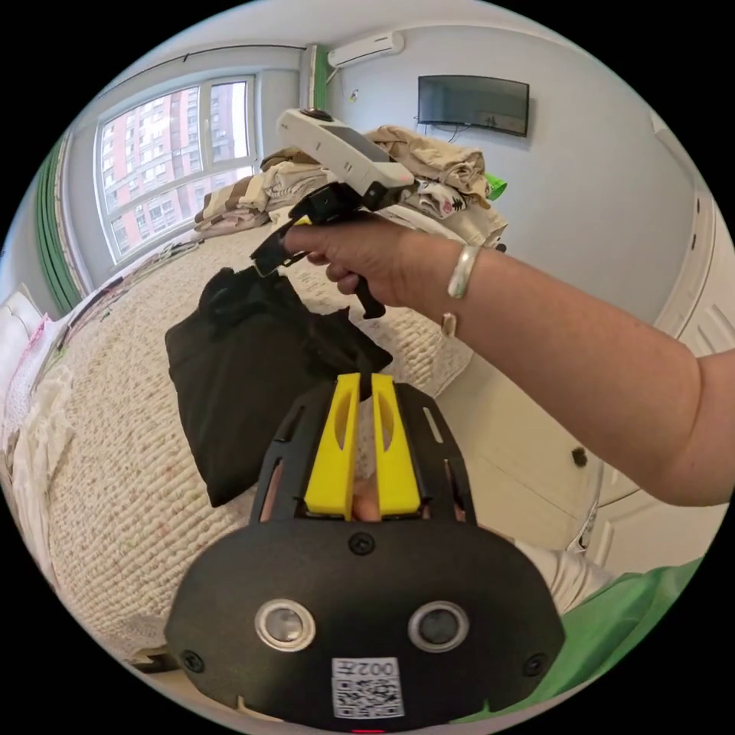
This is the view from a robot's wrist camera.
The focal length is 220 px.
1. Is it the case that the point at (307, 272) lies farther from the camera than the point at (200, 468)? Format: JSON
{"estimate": true}
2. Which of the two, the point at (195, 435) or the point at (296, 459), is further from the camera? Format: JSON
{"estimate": "point at (195, 435)"}
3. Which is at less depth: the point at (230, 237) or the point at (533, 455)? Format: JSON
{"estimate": "point at (230, 237)"}
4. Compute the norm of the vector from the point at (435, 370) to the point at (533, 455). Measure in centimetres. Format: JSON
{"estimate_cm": 89.1}
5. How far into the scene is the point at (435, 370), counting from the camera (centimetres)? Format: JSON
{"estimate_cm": 32.8}
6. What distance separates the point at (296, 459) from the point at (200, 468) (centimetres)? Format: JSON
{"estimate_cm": 17.0}
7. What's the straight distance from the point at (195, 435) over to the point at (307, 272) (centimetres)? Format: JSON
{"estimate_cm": 34.4}
